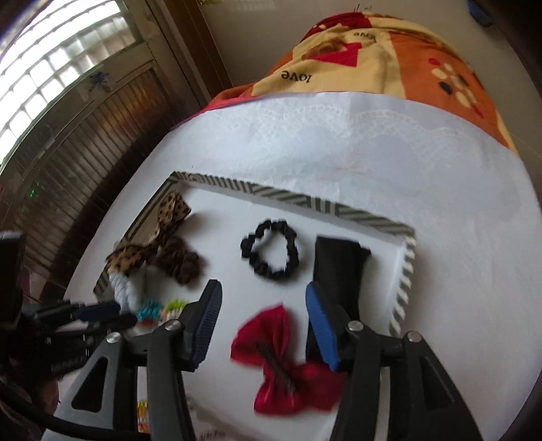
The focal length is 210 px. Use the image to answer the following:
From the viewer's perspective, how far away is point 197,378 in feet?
0.530

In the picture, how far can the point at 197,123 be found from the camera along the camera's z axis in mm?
353

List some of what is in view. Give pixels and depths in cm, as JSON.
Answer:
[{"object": "glossy red bow", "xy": [280, 366], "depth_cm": 14.0}, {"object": "black scrunchie", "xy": [271, 249], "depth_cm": 21.7}, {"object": "black pouch", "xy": [335, 271], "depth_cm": 15.4}]

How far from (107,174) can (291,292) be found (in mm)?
532

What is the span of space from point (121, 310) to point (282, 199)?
0.755ft

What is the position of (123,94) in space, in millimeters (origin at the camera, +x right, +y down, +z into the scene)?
(-365, -360, 364)

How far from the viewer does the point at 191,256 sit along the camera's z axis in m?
0.221

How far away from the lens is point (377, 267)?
0.176m

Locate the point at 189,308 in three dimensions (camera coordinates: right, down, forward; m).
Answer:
(-0.034, 0.036, 0.089)

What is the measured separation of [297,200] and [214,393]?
0.212m

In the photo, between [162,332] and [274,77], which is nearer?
[162,332]

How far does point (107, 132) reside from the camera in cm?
37.6

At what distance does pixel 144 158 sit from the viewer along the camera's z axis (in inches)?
19.93

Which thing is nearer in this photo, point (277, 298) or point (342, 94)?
point (277, 298)

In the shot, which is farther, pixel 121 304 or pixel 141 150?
pixel 141 150

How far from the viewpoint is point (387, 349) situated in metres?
0.063

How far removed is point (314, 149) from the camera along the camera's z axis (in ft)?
0.796

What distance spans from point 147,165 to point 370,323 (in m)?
0.489
